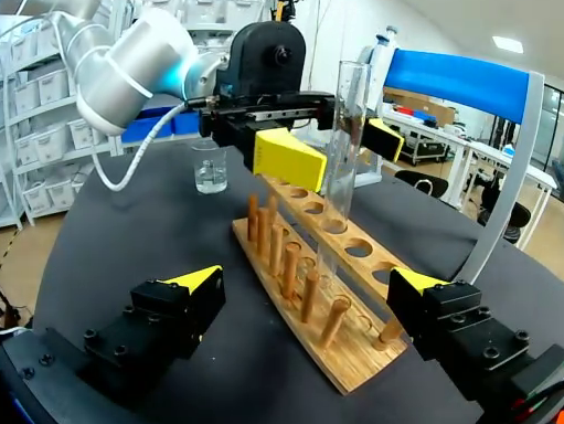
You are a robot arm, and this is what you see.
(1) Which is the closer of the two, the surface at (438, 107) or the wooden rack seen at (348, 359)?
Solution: The wooden rack seen at (348, 359).
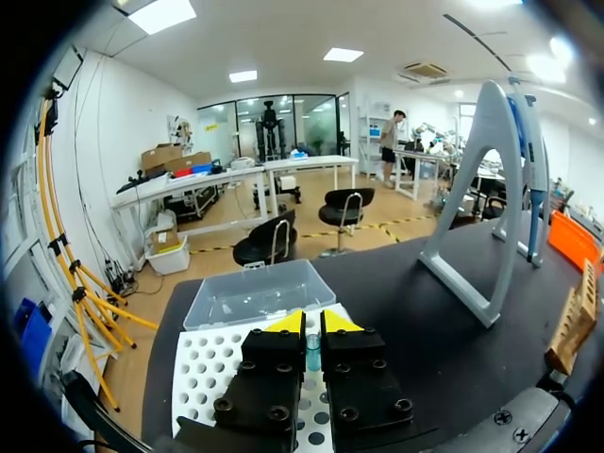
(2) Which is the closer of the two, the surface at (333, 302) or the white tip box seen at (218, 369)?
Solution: The white tip box seen at (218, 369).
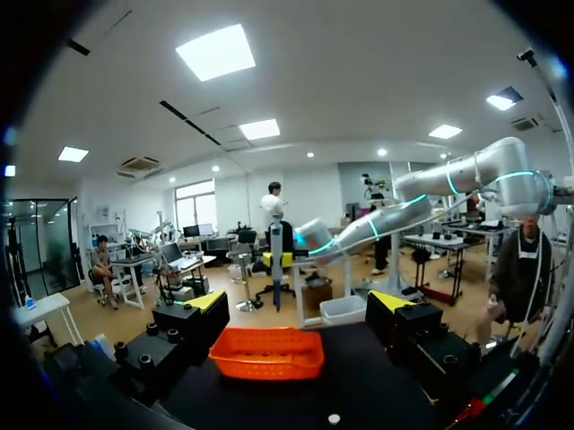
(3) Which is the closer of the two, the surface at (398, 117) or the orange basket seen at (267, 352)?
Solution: The orange basket seen at (267, 352).
